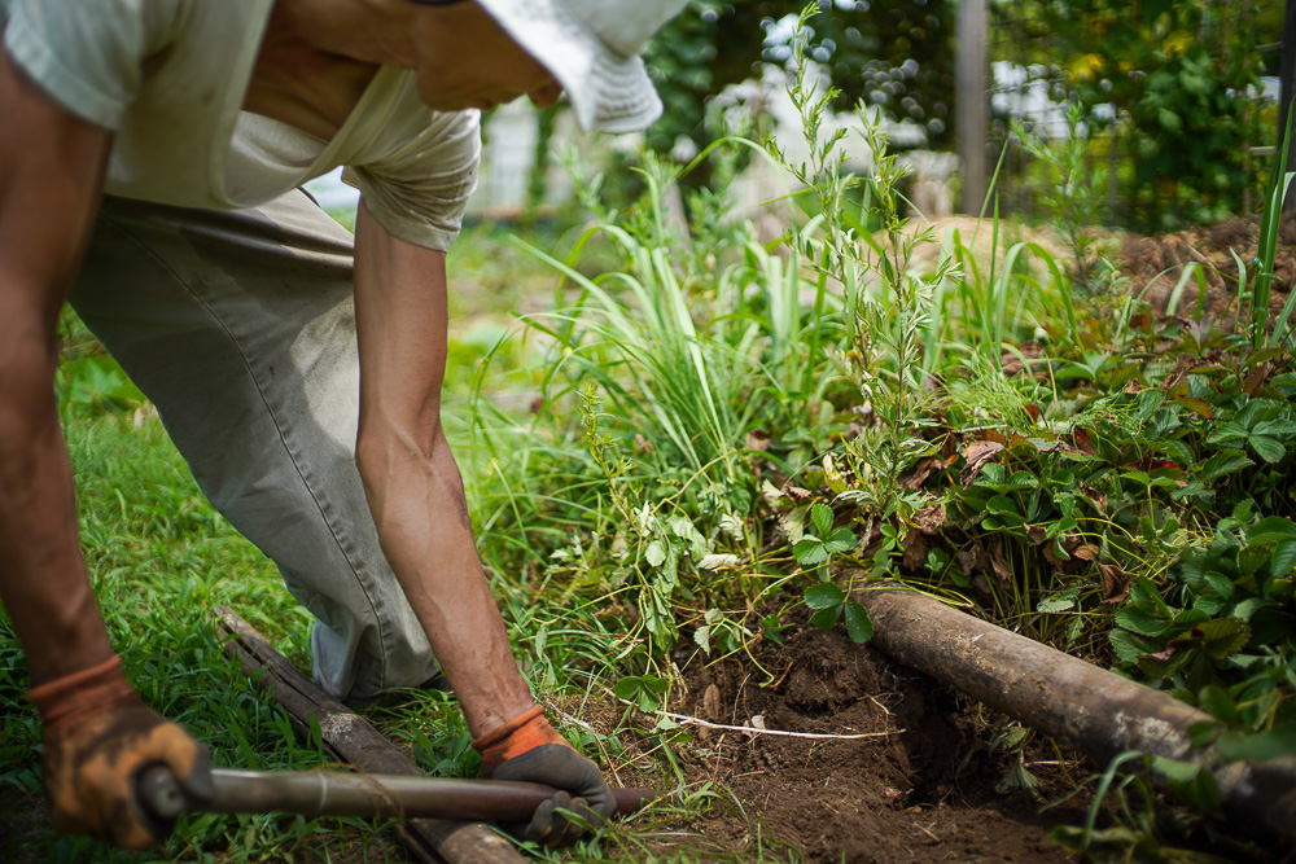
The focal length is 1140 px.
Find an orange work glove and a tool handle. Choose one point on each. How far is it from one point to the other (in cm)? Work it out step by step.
Orange work glove: at (110, 754), depth ≈ 91.2 cm
Tool handle: at (357, 795), depth ≈ 102.9 cm
Difference across the image ≈ 18.2 cm
Depth difference = 102.9 − 91.2 = 11.7 cm
Straight-line distance = √(difference across the image² + depth difference²) = √(18.2² + 11.7²) = 21.6 cm
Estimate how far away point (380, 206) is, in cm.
125.1
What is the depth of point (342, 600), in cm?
141.2
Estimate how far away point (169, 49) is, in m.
0.97
